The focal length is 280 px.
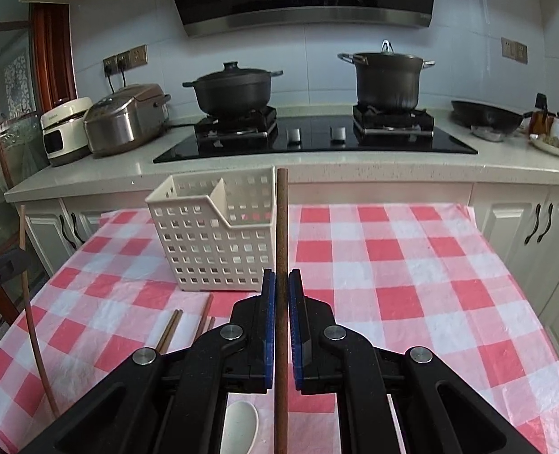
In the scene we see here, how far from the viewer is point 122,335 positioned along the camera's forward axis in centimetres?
30.2

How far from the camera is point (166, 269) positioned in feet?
1.38

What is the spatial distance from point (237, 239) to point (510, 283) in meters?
0.40

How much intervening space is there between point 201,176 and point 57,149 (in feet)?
2.95

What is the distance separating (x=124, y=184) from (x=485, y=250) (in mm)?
764

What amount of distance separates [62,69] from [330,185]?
1.45 metres

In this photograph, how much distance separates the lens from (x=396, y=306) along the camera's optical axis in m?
0.32

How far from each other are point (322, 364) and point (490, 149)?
757 mm

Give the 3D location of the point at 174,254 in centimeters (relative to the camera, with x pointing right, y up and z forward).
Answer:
(-13.5, -3.6, 33.9)

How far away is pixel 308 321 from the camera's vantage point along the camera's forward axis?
0.292 feet

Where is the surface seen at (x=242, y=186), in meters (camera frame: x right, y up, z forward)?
(-0.049, 0.054, 0.368)

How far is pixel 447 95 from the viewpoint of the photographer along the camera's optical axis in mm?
897

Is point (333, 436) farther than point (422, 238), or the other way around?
point (422, 238)

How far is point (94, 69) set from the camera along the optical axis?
3.165 ft

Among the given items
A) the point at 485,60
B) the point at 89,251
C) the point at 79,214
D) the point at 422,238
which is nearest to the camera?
the point at 422,238

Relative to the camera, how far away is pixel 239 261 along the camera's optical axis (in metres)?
0.34

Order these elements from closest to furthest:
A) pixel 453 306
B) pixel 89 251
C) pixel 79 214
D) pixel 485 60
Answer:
pixel 453 306 → pixel 89 251 → pixel 79 214 → pixel 485 60

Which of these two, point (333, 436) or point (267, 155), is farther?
point (267, 155)

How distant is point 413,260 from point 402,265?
0.02 meters

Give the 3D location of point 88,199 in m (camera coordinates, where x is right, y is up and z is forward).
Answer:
(-0.539, 0.070, 0.645)

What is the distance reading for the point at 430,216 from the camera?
1.608 feet

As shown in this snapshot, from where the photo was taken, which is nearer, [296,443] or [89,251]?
[296,443]

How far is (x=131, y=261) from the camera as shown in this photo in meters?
0.45
